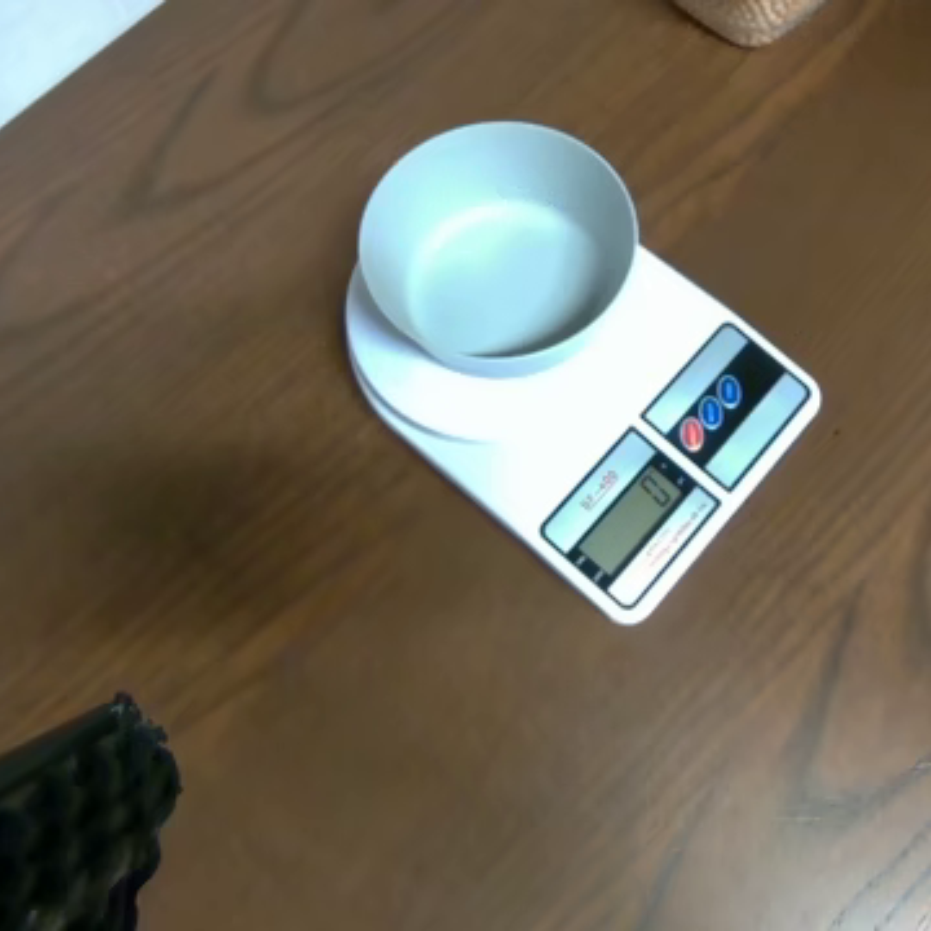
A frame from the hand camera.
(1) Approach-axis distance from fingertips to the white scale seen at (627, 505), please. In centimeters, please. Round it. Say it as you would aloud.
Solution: Twenty-seven centimetres
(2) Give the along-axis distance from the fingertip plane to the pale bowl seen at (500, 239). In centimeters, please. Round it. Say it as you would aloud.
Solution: Thirty-five centimetres
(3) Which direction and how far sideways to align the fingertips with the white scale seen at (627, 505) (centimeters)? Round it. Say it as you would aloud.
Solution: Right three centimetres
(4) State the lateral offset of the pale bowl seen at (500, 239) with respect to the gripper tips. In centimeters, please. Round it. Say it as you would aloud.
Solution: Left three centimetres
